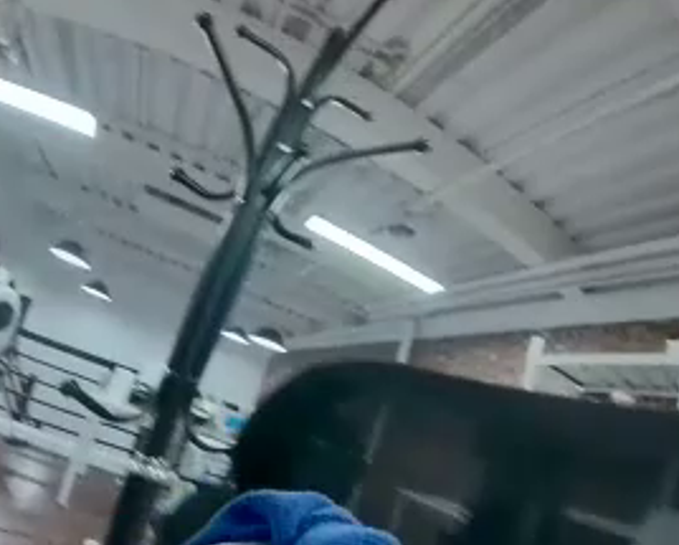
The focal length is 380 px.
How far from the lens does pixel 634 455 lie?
0.511ft

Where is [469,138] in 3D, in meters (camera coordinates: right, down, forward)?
(0.834, -0.874, 2.450)

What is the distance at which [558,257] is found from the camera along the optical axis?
9.238 ft

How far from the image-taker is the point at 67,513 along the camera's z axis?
5.617ft

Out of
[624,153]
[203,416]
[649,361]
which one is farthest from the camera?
[203,416]

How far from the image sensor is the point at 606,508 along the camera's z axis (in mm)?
145

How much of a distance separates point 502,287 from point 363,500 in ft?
10.89

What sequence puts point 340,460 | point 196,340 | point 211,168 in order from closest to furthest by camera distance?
point 340,460 < point 196,340 < point 211,168

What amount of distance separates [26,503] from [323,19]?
328.7cm

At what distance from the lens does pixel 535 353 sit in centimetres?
231.7

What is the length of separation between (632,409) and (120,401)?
2761 millimetres

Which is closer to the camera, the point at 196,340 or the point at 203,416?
the point at 196,340

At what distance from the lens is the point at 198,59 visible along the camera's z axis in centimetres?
193.9

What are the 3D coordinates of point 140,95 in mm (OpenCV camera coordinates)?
(-1543, -1490, 2818)

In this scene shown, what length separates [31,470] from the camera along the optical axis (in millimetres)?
2074

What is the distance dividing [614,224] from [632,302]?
57.8 centimetres

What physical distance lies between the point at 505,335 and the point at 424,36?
257.1cm

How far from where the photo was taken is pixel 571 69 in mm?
1770

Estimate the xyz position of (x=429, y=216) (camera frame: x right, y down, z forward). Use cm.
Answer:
(74.9, -47.4, 324.9)

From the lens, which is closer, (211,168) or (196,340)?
(196,340)

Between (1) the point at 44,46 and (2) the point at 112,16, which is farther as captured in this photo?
(1) the point at 44,46

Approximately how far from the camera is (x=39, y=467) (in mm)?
2196

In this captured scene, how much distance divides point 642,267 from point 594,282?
417 millimetres
